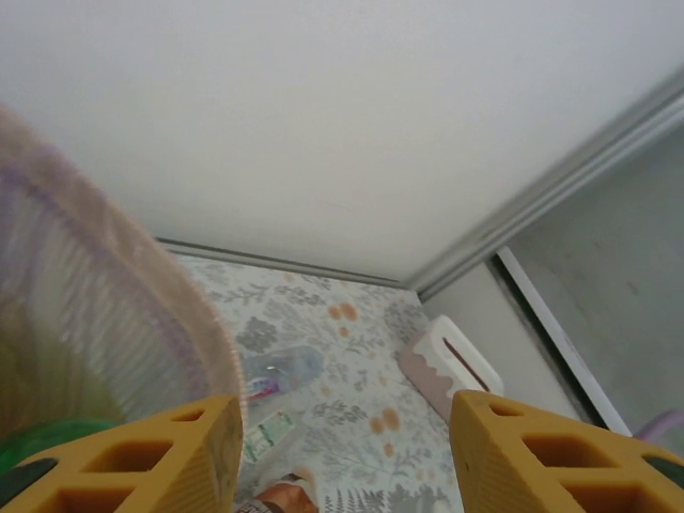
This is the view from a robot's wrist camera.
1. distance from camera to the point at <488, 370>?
Looks like 81.2 centimetres.
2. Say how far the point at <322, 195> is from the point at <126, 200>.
Around 28.9 centimetres.
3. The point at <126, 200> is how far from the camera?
It's 55.8 centimetres away.
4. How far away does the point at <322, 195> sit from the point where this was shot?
I'd estimate 69.0 centimetres.
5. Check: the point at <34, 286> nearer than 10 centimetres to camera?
No.
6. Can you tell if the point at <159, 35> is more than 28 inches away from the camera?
No.
